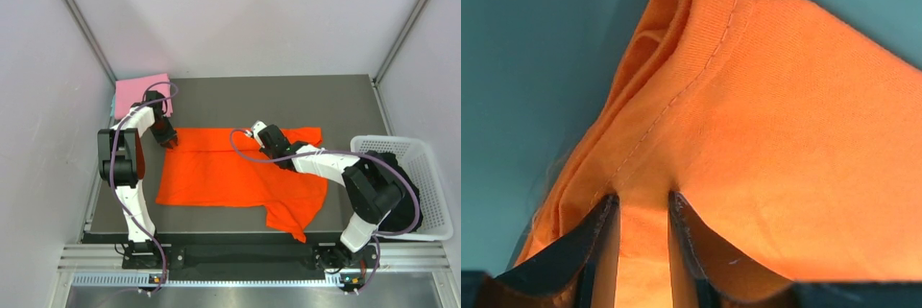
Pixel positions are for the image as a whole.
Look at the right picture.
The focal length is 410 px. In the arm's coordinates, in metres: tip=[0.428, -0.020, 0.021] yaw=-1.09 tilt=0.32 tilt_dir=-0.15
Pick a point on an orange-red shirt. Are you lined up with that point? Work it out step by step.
Orange-red shirt: pixel (801, 129)
Spot straight below the gripper: (641, 202)
Error right in the picture ≈ 0.057 m
Error up in the picture ≈ 0.025 m
Picture right, in the arm's axes = (cos(yaw), sin(yaw)) = (cos(-1.09), sin(-1.09)) = (0.462, -0.887)
Picture up, in the arm's axes = (-sin(yaw), cos(yaw)) = (0.887, 0.462)
Move = error right × picture right + error up × picture up = 0.057 × (0.462, -0.887) + 0.025 × (0.887, 0.462) = (0.049, -0.039) m
New position = tip + move = (0.428, -0.020) + (0.049, -0.039) = (0.477, -0.059) m
Length of the move = √(0.049² + (-0.039)²) = 0.063 m
Lined up (within 0.02 m)? 0.063 ≥ 0.02, so no
